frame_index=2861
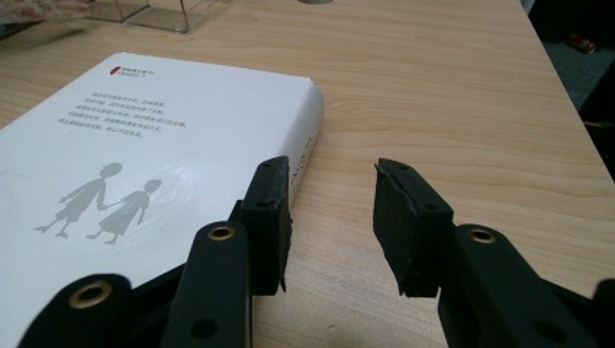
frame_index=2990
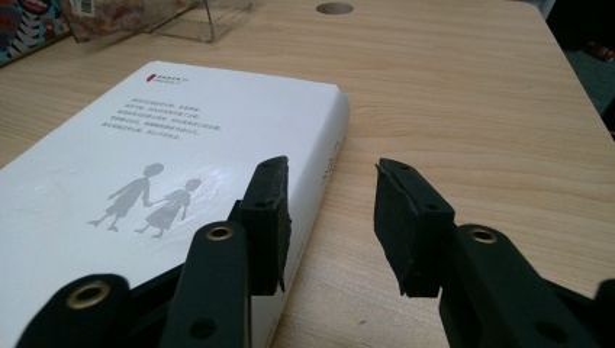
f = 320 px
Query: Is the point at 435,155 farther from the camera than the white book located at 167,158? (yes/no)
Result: Yes.
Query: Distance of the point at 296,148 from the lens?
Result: 16.0 cm.
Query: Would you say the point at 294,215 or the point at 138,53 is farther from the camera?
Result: The point at 138,53.
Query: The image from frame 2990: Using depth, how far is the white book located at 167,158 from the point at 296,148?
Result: 6.4 cm.
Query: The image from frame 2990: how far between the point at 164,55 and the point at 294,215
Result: 28.3 cm.
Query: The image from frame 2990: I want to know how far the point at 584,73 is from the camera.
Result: 159.3 cm.
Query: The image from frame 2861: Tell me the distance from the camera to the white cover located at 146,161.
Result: 14.4 cm.
